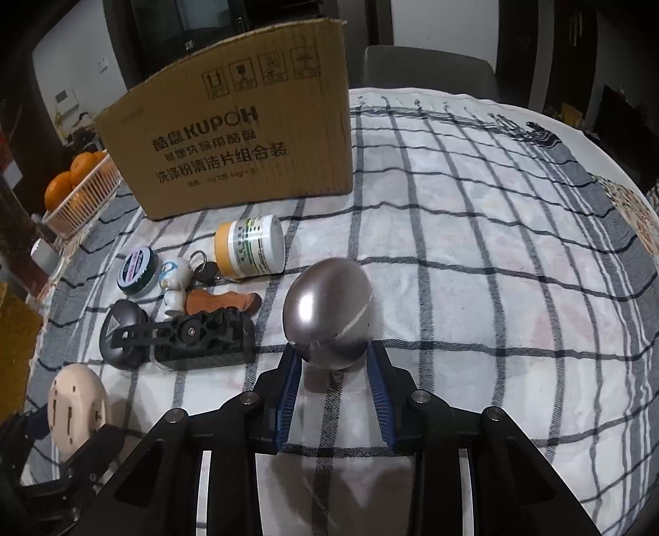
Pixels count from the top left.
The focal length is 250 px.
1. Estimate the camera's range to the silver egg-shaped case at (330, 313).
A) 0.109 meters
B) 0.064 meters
A
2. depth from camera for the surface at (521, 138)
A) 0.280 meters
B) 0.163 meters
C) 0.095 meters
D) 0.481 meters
A
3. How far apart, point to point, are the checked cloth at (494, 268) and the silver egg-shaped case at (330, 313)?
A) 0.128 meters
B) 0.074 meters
A
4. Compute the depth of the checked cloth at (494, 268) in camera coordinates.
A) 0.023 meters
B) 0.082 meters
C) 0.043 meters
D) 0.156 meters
D
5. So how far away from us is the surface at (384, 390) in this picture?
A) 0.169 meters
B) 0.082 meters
B
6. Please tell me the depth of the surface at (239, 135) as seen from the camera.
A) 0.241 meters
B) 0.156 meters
B
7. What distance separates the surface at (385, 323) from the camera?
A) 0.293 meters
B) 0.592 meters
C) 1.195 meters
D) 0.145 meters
D
